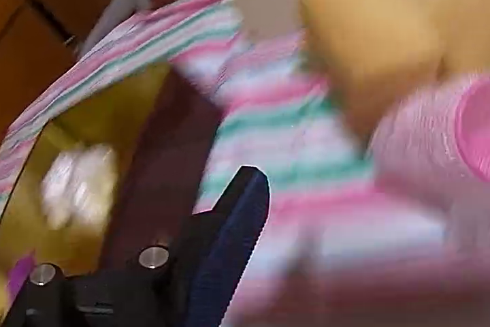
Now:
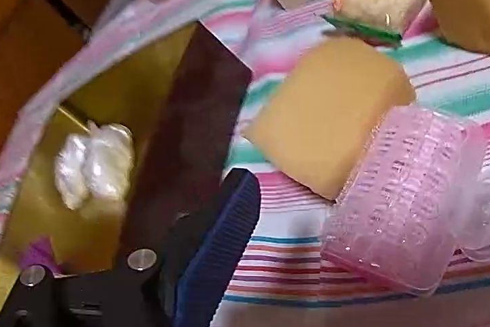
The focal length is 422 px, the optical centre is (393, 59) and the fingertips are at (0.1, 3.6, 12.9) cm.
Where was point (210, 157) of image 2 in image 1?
[184, 190]
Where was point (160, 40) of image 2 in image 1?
[143, 65]
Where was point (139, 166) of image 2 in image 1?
[117, 194]
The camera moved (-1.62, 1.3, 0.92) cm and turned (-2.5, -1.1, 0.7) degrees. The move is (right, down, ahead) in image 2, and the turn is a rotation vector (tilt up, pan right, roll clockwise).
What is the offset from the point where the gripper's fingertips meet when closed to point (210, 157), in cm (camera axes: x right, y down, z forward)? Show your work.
In image 1: (184, 190)
Lens distortion: too large to triangulate
Estimated depth ≈ 21.7 cm
Right of the camera ≈ -10.3 cm
Down from the camera ≈ 5.5 cm
From the fingertips = (right, down, depth) - fingertips = (-10.3, 5.5, 21.7) - (0.1, 3.6, 12.9) = (-10.4, 1.9, 8.8) cm
Between the fingers? no
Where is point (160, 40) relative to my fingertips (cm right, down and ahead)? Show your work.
In image 1: (143, 65)
Lens distortion: too large to triangulate
Estimated depth ≈ 26.7 cm
Right of the camera ≈ -16.6 cm
Down from the camera ≈ -1.4 cm
From the fingertips = (right, down, depth) - fingertips = (-16.6, -1.4, 26.7) - (0.1, 3.6, 12.9) = (-16.7, -5.0, 13.8) cm
Between the fingers? no
